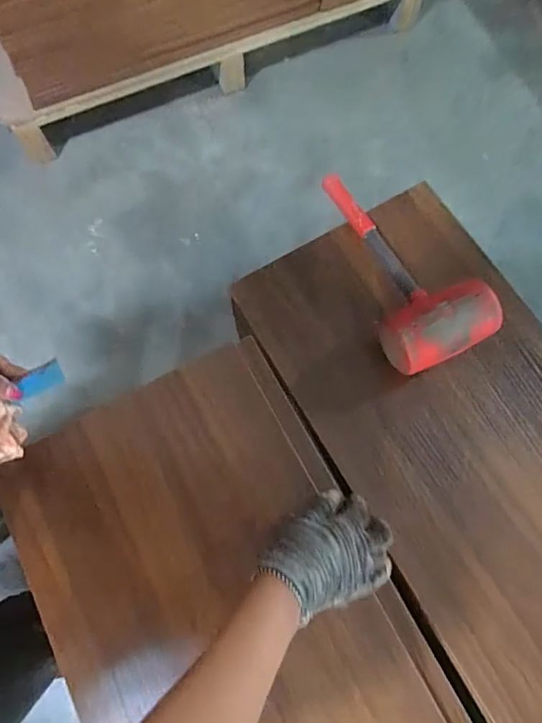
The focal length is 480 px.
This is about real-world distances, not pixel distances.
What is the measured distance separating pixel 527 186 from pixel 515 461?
3.270ft

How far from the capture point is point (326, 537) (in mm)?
457

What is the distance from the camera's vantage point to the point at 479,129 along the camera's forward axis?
52.88 inches

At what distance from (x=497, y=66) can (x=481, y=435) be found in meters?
1.234

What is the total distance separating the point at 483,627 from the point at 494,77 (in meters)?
1.408

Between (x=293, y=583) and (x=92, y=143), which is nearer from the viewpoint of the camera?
(x=293, y=583)

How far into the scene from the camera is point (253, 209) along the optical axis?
1.261 meters

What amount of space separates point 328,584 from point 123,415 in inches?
11.77

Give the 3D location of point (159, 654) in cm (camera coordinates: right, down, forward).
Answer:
(-11.6, 30.6, 50.2)

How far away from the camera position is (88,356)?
112.2 cm

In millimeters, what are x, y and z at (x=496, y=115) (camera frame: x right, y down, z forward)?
(625, -683, 1334)

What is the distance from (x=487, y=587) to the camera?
56.1 centimetres

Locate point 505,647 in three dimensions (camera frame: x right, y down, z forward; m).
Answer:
(0.261, 0.318, 0.535)

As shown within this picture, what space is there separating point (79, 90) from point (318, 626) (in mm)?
1212

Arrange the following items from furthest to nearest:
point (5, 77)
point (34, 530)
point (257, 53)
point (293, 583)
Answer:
point (257, 53)
point (5, 77)
point (34, 530)
point (293, 583)

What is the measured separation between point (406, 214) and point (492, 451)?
33.0 centimetres

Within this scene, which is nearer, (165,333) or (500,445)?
(500,445)

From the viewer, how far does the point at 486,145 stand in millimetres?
1307

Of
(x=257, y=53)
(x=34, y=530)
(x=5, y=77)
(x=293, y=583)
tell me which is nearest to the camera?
(x=293, y=583)

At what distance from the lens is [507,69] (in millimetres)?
1328

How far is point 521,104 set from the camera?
130.0cm

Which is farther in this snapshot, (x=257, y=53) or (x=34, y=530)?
(x=257, y=53)

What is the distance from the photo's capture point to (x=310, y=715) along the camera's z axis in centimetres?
48.9
